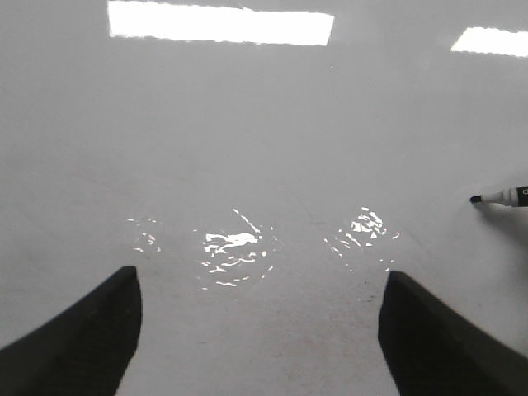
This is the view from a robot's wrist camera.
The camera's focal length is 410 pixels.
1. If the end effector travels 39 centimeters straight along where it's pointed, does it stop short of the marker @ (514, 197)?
No
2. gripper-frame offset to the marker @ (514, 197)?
183 millimeters to the right, 43 millimeters down, 174 millimeters forward
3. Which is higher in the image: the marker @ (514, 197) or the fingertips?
The marker @ (514, 197)
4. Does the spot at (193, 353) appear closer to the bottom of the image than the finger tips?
Yes
